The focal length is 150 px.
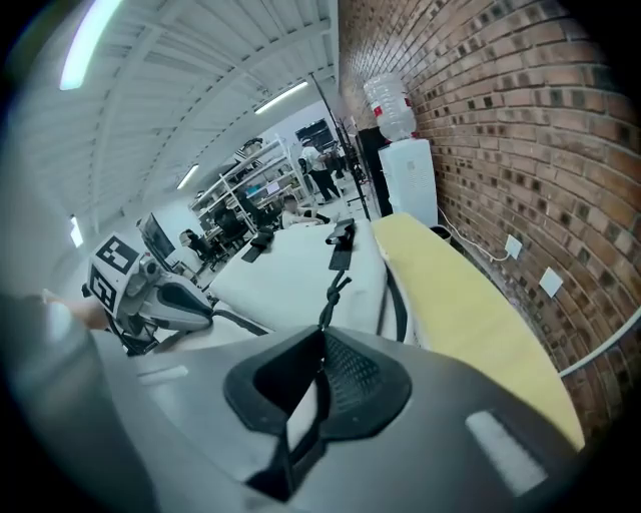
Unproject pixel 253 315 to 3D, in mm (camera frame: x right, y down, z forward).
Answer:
(-85, 79, 170)

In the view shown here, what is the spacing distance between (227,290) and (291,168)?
398.9cm

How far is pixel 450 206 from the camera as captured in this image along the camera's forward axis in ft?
2.952

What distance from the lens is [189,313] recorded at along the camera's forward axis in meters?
0.163

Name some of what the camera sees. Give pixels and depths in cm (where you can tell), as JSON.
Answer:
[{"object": "dark knotted pull cord", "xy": [330, 294]}, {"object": "bag", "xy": [291, 266], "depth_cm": 19.6}]

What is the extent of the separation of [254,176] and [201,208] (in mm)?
2417

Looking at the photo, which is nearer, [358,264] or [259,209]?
[358,264]

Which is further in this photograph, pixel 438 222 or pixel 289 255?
pixel 438 222

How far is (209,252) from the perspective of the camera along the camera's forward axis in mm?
3138

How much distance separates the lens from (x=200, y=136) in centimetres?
247.4

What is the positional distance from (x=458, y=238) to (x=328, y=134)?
4251 mm

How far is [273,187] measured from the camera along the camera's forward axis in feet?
11.316

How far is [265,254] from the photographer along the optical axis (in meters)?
0.230

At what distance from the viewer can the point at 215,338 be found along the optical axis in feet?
0.536

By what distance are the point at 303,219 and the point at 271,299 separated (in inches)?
69.91

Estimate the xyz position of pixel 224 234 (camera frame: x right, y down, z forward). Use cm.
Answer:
(-238.7, -40.2, 331.7)

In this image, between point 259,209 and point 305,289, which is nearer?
point 305,289

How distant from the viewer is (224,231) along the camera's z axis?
10.465ft
